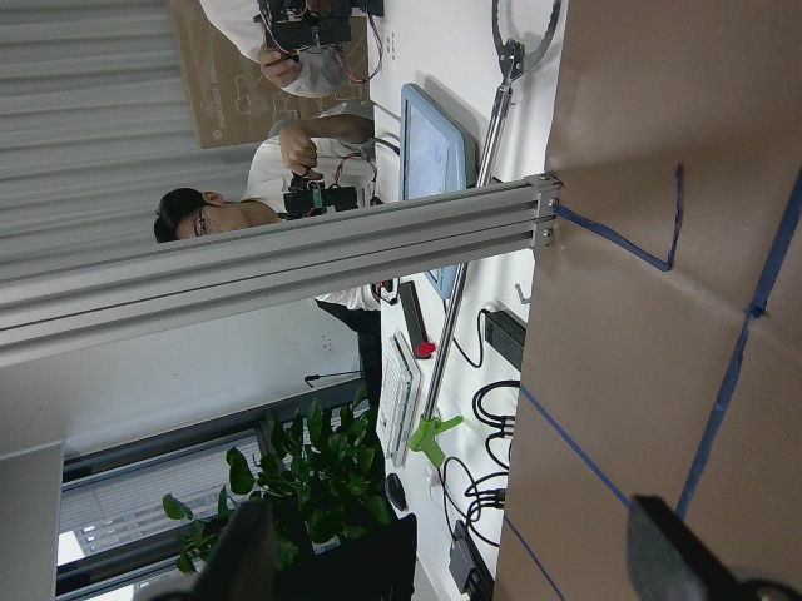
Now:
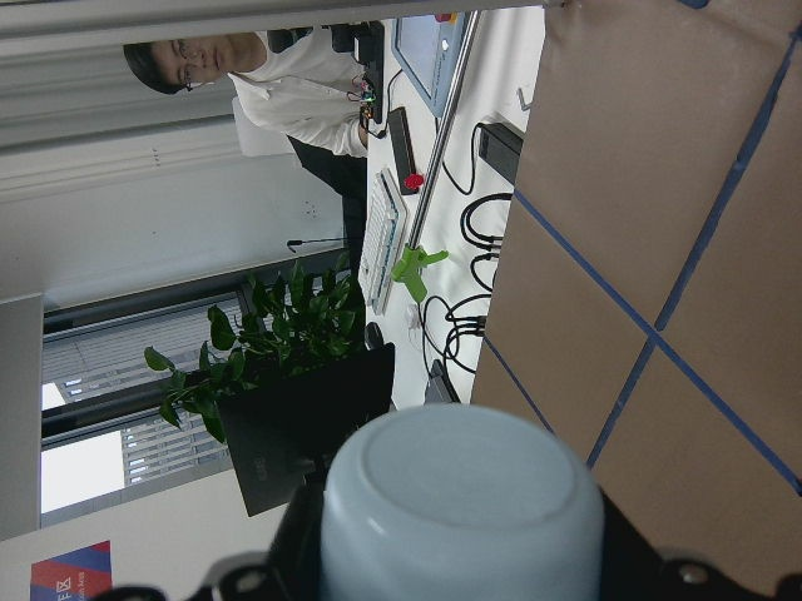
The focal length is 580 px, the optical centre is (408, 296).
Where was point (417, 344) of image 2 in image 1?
[439, 502]
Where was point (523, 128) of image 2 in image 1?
[524, 319]
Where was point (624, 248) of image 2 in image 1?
[628, 459]
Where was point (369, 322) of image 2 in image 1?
[388, 472]
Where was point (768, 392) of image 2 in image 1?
out of view
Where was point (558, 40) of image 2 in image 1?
[546, 270]
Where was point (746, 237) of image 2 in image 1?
[736, 471]
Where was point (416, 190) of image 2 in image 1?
[429, 357]
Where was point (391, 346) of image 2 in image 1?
[412, 518]
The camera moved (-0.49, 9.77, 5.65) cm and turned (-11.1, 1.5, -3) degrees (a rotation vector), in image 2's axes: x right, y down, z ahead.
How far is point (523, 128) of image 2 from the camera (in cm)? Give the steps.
Same point in image 1: (524, 319)
Lens distortion: small
Without the rotation = (524, 319) rotated by (11.1, -1.5, 3) degrees = (511, 212)
Disparity in y = 212 - 128 = 84 px
Pixels from centre = 212 - 296 = -84 px
Depth = (focal length × move down - pixels from centre × move ahead) / disparity = (580 × 9.77 - (-84) × 5.65) / 84 = (5666.6 - (-474.6)) / 84 = 6141.2 / 84 = 73.1 cm
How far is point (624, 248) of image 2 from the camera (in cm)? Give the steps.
Same point in image 1: (628, 459)
Lens distortion: small
Without the rotation = (628, 459) rotated by (11.1, -1.5, 3) degrees = (598, 352)
Disparity in y = 352 - 248 = 104 px
Pixels from centre = 352 - 296 = 56 px
Depth = (focal length × move down - pixels from centre × move ahead) / disparity = (580 × 9.77 - 56 × 5.65) / 104 = (5666.6 - 316.4) / 104 = 5350.2 / 104 = 51.4 cm
